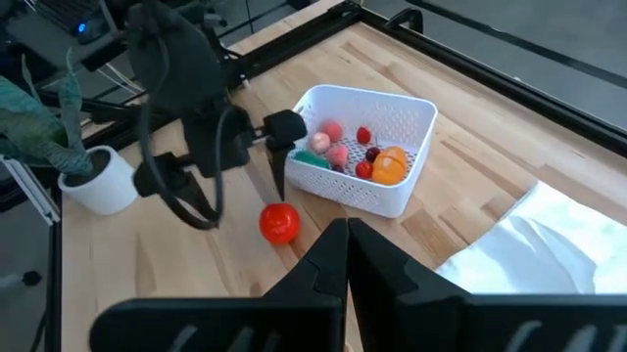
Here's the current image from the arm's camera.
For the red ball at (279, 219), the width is 53mm.
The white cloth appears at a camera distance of 316mm.
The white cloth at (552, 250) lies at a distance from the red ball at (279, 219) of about 299mm.
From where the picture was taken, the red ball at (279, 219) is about 406mm away.
